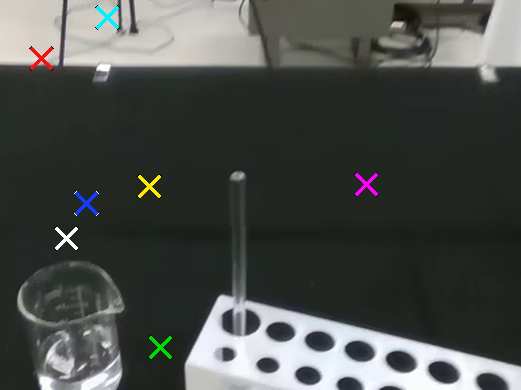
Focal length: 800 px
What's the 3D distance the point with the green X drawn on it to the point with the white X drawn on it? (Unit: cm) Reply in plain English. roughly 17.3 centimetres
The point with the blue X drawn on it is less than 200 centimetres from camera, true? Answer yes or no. yes
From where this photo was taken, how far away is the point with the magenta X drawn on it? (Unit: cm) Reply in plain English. It's roughly 85.7 centimetres from the lens.
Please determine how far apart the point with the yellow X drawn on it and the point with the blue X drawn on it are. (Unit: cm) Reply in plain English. About 6.9 centimetres.
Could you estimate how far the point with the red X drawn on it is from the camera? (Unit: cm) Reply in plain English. That's 262.8 centimetres.
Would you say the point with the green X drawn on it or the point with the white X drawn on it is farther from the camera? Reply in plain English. The point with the white X drawn on it is further away.
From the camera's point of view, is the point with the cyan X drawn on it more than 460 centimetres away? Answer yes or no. no
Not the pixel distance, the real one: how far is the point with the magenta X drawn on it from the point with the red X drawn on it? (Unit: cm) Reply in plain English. Roughly 200.2 centimetres.
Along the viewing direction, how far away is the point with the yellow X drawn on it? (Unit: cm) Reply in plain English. It's 84.7 centimetres away.
